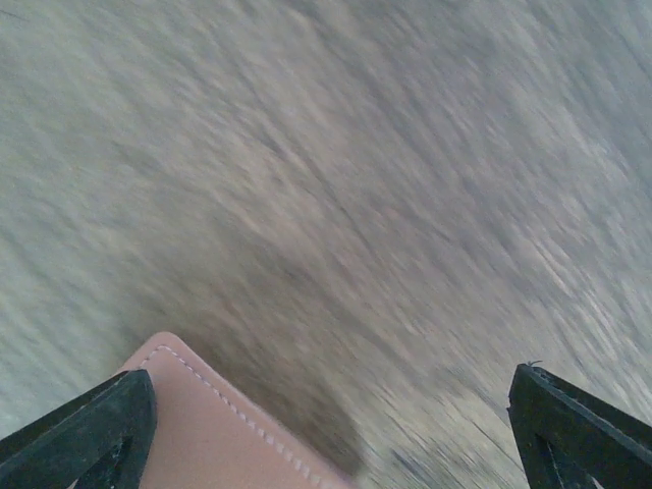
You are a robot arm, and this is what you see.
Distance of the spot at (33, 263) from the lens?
About 0.104 metres.
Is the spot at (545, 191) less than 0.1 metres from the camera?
No
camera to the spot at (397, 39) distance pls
It's 0.140 metres away.
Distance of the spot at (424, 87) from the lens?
The camera is 0.141 metres from the spot at (424, 87).
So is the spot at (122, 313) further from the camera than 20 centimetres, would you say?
No
